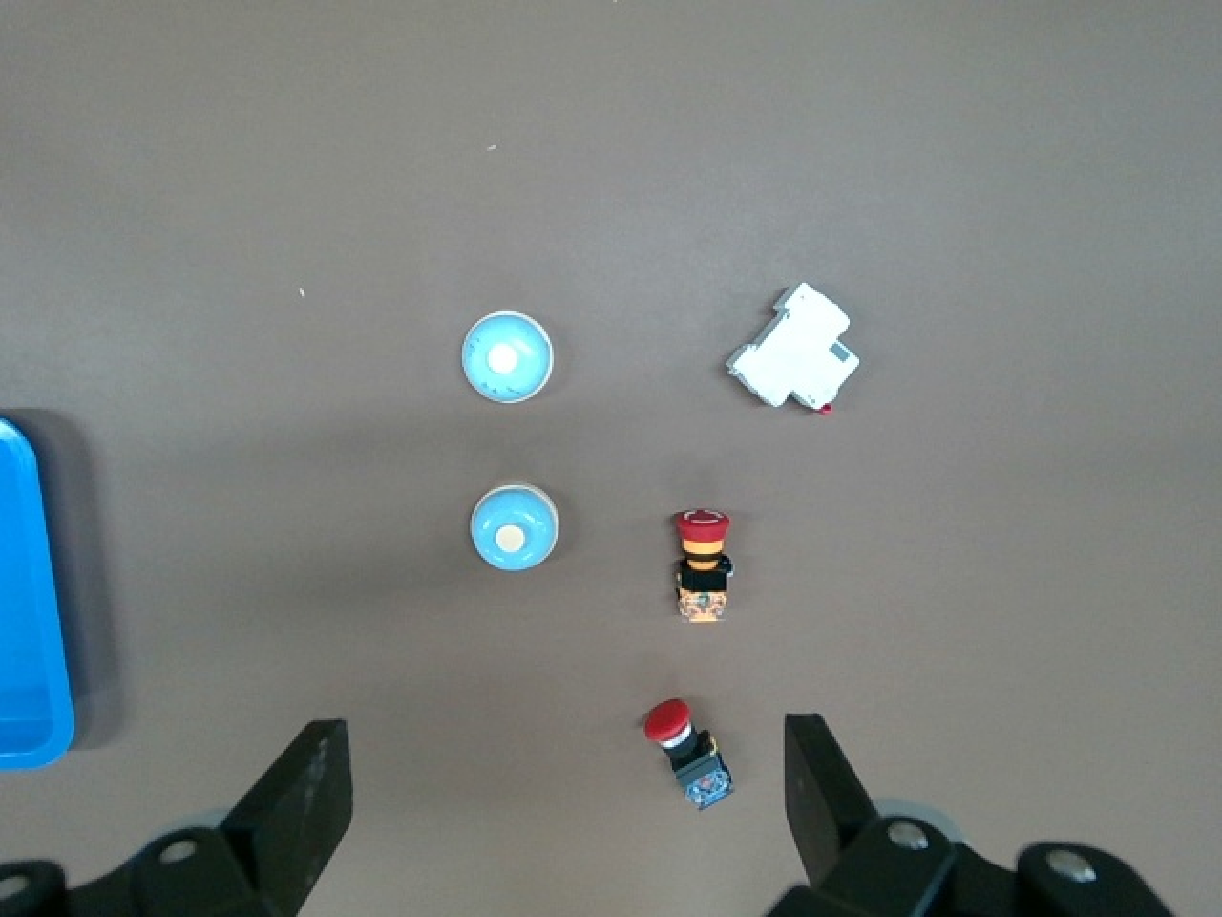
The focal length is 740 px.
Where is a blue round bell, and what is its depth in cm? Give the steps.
Pixel: (506, 348)
Edges: (507, 312), (507, 402)
Span in pixels = 402 - 312 = 90 px
Physical span ≈ 6.0 cm
Depth = focal length * physical span / span in pixels = 740 * 6.0 / 90 = 49.3 cm
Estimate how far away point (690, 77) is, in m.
0.50
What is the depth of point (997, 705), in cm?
57.8
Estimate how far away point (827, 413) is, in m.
0.54
